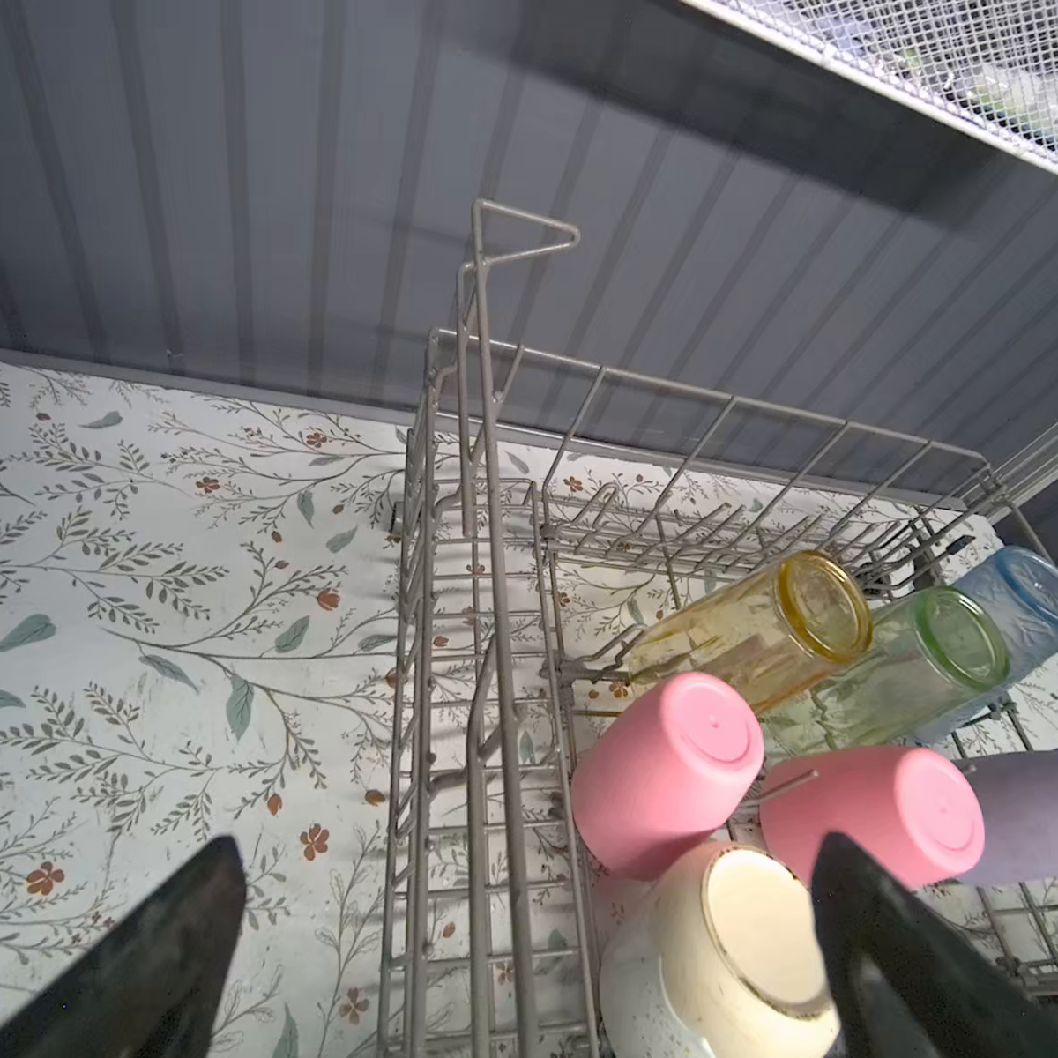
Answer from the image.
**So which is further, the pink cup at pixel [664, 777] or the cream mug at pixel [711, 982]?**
The pink cup

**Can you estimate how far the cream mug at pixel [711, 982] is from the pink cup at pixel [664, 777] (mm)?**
About 78 millimetres

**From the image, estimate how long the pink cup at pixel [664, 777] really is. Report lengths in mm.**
About 118 millimetres

